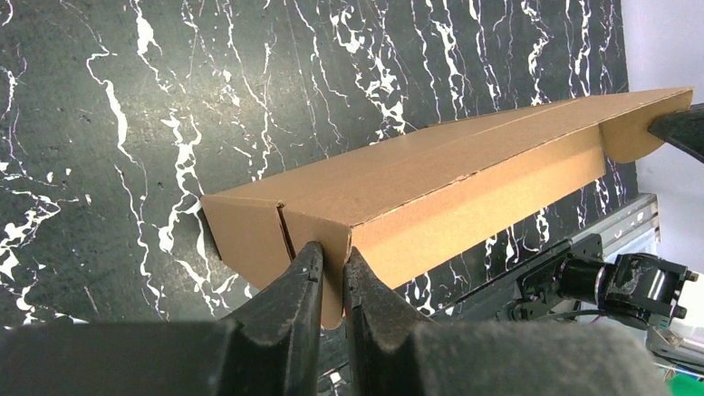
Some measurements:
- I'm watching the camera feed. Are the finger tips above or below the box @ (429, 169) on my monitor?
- below
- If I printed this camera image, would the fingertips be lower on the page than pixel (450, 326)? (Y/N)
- N
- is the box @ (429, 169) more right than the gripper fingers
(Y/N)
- Y
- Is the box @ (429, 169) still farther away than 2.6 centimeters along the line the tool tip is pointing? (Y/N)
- Y
